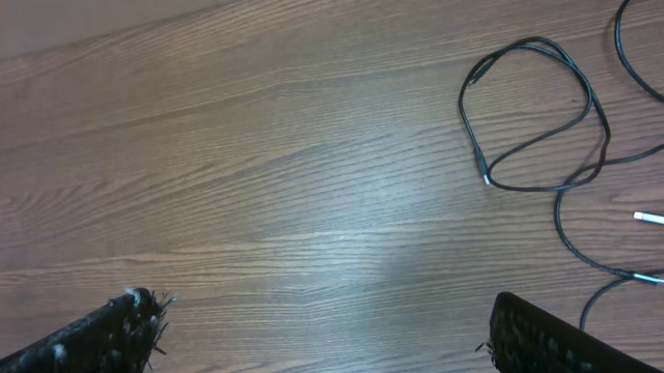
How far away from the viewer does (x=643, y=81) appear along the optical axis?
0.405 metres

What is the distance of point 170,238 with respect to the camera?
19.53 inches

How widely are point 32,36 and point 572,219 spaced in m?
0.899

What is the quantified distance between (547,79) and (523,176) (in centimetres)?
13.0

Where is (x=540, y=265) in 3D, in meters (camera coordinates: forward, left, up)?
(0.400, -0.252, -0.097)

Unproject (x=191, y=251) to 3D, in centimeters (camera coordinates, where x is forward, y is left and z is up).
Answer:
(48.7, 20.0, -9.7)

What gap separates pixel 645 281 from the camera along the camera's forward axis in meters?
0.376

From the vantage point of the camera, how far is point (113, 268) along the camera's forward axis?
0.507m

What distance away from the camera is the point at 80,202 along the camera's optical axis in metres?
0.535

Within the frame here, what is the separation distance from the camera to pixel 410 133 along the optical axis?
0.450 m

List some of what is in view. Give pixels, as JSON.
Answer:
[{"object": "thin black silver-tipped cables", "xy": [472, 135]}]

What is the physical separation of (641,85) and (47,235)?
86.7 cm

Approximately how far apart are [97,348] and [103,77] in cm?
63.1

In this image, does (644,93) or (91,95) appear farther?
(91,95)

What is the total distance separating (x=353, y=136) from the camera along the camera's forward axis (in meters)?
0.465

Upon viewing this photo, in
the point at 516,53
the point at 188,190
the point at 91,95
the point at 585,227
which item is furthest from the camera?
the point at 91,95

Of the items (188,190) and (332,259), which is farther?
(188,190)

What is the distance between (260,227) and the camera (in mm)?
472
